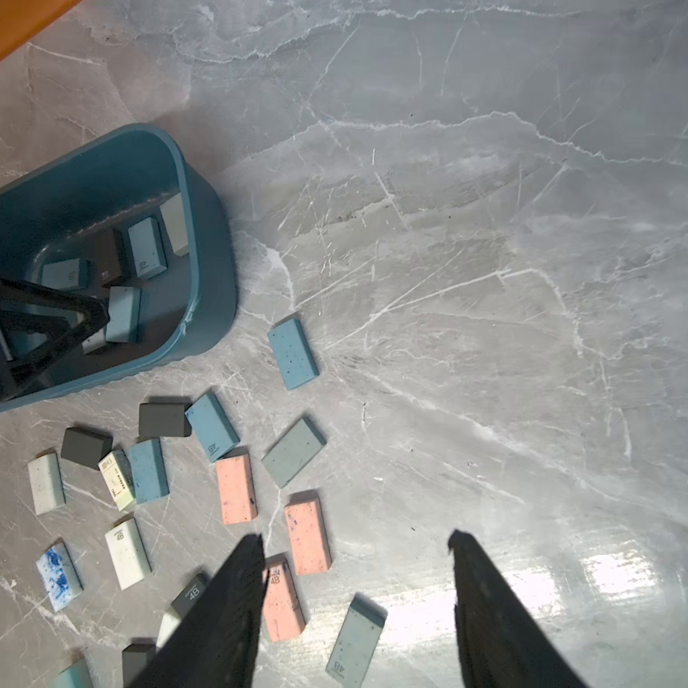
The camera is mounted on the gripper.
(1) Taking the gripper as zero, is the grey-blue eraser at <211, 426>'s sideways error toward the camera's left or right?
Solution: Left.
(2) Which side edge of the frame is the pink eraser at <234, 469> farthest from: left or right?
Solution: Right.
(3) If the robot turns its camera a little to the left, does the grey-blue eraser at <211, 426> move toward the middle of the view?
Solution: Yes.
